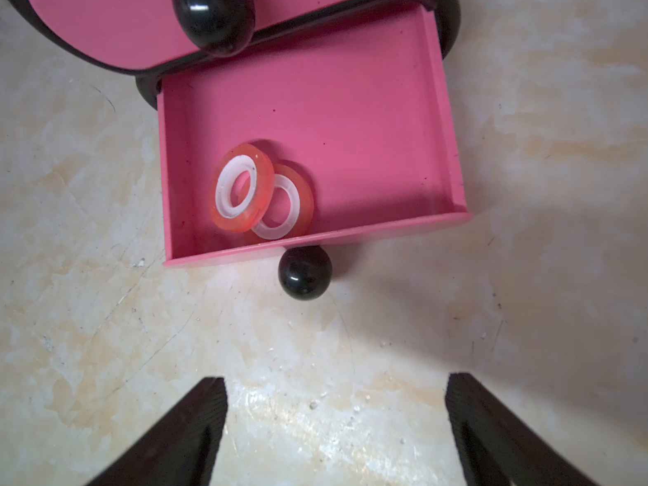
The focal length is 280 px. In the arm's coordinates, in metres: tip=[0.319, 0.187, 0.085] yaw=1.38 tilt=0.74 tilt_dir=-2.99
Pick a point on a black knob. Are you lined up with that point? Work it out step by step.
Black knob: pixel (215, 19)
Going straight down, the gripper lands at: (370, 360)
Gap right in the picture: about -0.037 m
Gap up in the picture: about 0.127 m
Picture right, in the arm's axes = (cos(yaw), sin(yaw)) = (cos(1.38), sin(1.38)) = (0.190, 0.982)
Picture up, in the arm's axes = (-sin(yaw), cos(yaw)) = (-0.982, 0.190)
Move = gap right * picture right + gap up * picture up = -0.037 * (0.190, 0.982) + 0.127 * (-0.982, 0.190) = (-0.132, -0.012) m
New position = tip + move = (0.319, 0.187) + (-0.132, -0.012) = (0.187, 0.175) m
Distance to move = sqrt((-0.132)^2 + (-0.012)^2) = 0.133 m
Lined up (within 0.02 m)? 0.133 >= 0.02, so no
